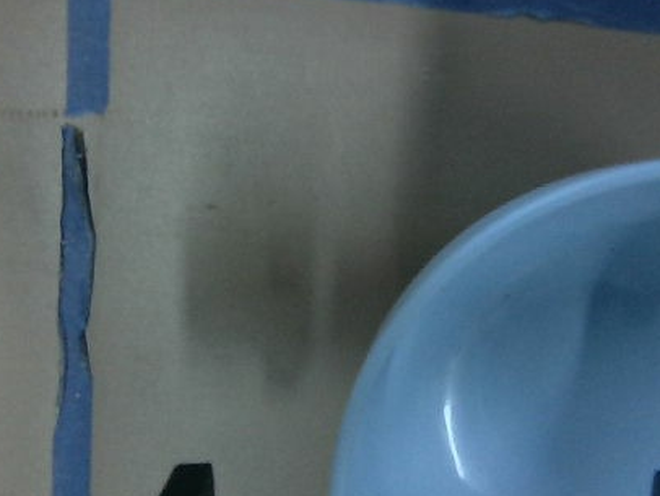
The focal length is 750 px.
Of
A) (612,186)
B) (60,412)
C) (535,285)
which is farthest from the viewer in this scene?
(60,412)

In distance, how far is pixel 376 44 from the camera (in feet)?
0.599

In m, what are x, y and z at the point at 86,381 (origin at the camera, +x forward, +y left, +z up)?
(0.204, 0.065, -0.036)

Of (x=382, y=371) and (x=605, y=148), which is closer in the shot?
(x=382, y=371)

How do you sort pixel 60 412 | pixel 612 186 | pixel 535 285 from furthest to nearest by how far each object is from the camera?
1. pixel 60 412
2. pixel 535 285
3. pixel 612 186

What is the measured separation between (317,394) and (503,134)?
0.084 meters

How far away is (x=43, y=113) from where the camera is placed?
0.613 ft

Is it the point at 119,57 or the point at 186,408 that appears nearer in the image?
the point at 119,57

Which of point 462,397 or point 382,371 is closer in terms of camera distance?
point 382,371

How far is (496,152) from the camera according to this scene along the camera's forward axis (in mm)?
189

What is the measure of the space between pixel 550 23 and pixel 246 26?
0.241 feet

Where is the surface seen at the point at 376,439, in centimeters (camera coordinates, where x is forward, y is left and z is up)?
(17.0, -1.0, -4.3)

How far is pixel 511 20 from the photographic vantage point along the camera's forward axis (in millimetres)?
181

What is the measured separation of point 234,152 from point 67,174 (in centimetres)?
4.3

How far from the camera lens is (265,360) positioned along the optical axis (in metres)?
0.203

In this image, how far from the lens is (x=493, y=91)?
0.608 ft

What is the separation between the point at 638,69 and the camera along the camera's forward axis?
18.4 cm

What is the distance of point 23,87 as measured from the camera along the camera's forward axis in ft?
0.608

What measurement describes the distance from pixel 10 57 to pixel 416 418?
0.132 meters

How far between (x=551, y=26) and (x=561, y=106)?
0.019 m

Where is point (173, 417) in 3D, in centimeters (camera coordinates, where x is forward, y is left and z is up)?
(20.7, 4.3, -4.6)

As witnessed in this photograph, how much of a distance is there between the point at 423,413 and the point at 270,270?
0.053m

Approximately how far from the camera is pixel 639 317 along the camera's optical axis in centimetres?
18.5
